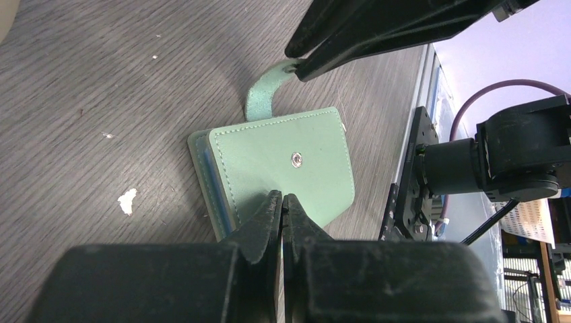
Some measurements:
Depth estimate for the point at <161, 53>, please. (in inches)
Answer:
~5.4 inches
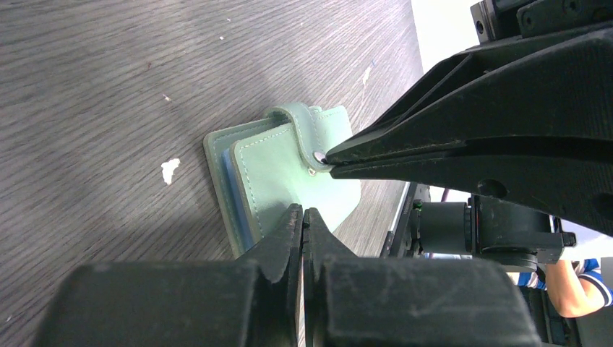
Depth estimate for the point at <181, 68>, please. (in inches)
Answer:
~4.9 inches
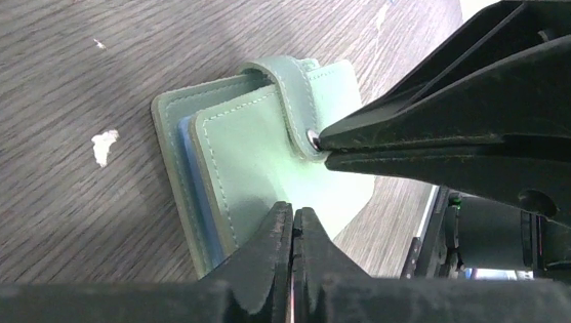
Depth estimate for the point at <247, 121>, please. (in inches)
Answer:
~5.4 inches
